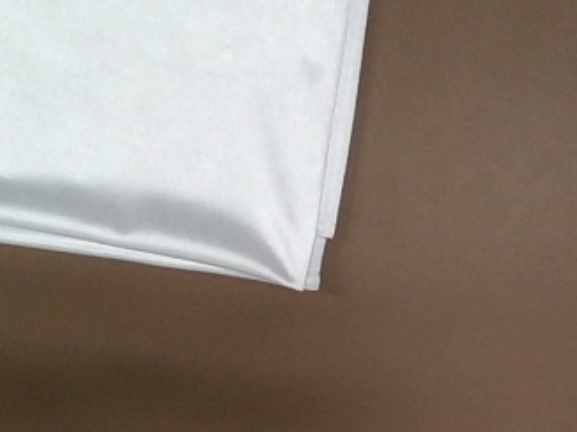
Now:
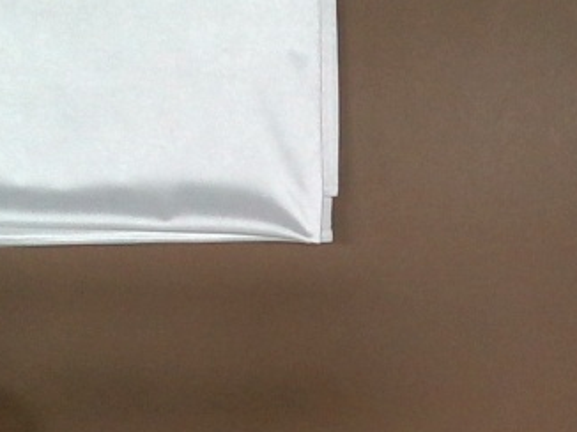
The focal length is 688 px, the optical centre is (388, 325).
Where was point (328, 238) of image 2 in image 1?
[313, 285]
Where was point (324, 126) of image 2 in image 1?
[330, 154]
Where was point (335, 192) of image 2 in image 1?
[331, 233]
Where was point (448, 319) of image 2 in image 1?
[440, 402]
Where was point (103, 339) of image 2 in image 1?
[25, 361]
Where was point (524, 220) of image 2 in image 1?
[547, 300]
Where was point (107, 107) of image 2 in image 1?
[75, 89]
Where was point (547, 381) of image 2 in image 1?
out of view
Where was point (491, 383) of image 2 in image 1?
out of view
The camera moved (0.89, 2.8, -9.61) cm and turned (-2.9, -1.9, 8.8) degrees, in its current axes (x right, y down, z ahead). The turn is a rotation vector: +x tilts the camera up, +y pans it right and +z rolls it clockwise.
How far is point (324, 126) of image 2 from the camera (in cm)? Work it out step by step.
Same point in image 1: (330, 154)
Lens distortion: small
With the camera's turn undone = (330, 154) rotated by (2.9, 1.9, -8.8) degrees = (324, 127)
Disparity in y = 127 − 126 = 1 px, too small to triangulate
Depth ≈ 56.3 cm
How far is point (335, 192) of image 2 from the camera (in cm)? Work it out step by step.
Same point in image 1: (331, 233)
Lens distortion: small
With the camera's turn undone = (331, 233) rotated by (2.9, 1.9, -8.8) degrees = (337, 206)
Disparity in y = 206 − 192 = 14 px
Pixels from centre = 206 − 325 = -119 px
Depth = (focal length × move down − pixels from centre × move ahead) / disparity = (688 × 2.8 − (-119) × (-9.61)) / 14 = (1926.4 − 1143.59) / 14 = 782.81 / 14 = 55.9 cm
